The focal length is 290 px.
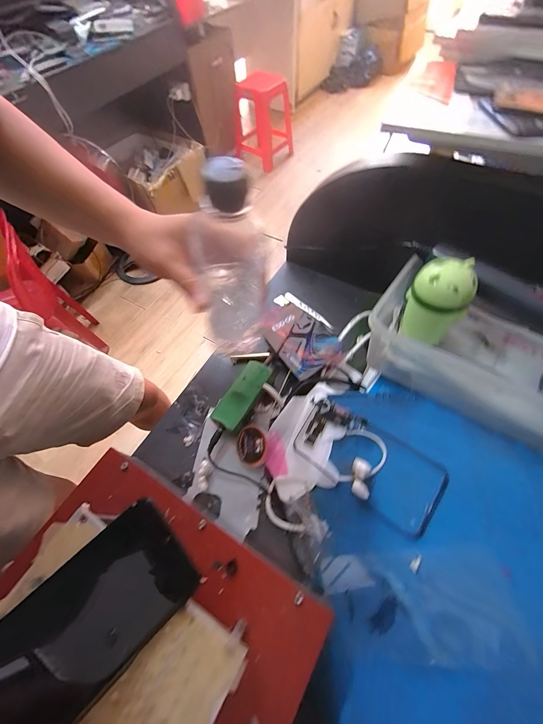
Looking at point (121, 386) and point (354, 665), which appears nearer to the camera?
point (354, 665)

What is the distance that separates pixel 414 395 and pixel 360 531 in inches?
6.11

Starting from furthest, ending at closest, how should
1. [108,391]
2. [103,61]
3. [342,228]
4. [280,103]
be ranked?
[280,103], [103,61], [108,391], [342,228]

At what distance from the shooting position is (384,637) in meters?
0.250

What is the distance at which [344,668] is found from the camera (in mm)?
253

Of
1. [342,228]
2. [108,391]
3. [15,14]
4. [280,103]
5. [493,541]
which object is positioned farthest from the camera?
[280,103]

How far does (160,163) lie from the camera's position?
1.818 metres

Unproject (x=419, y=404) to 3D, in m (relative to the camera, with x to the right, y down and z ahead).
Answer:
(0.164, 0.047, 0.320)

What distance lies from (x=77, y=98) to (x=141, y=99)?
410mm

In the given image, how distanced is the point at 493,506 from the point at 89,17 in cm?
215.4

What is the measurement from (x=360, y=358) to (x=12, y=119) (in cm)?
49.4

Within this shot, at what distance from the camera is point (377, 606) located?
0.263m

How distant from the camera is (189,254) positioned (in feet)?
0.913

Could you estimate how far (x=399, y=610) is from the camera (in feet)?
0.826

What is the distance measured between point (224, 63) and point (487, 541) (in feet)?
8.502

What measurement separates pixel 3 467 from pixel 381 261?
2.335ft

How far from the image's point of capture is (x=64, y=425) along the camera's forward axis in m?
0.524

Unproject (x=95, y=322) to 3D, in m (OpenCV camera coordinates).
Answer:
(-0.899, -0.200, 1.479)

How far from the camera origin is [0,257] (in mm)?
1205

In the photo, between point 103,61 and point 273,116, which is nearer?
point 103,61

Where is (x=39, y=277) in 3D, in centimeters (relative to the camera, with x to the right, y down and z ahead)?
(-87.9, -32.1, 109.3)

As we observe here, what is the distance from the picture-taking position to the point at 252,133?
81.15 inches

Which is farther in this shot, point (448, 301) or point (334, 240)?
point (334, 240)
